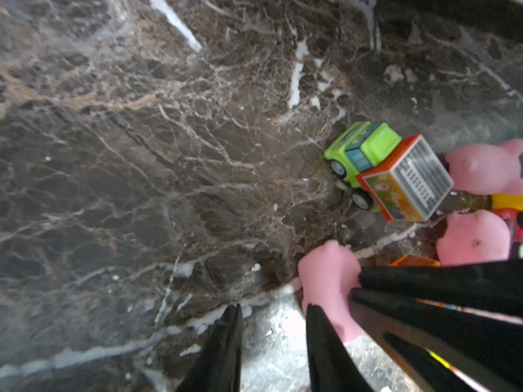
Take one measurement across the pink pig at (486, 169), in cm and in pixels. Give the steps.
True size ≈ 3.1 cm
Edge pixels: (483, 143), (490, 194)
Size in the image = √((490 − 483)² + (194 − 143)²) = 51 px
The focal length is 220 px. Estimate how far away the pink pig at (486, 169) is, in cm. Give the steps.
Depth = focal length × true size ÷ size in the image = 220 × 3.1 ÷ 51 = 13.4 cm
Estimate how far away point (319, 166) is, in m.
0.127
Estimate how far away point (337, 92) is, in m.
0.134
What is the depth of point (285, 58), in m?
0.125
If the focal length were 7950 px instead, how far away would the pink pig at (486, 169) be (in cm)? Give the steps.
Depth = focal length × true size ÷ size in the image = 7950 × 3.1 ÷ 51 = 483.2 cm
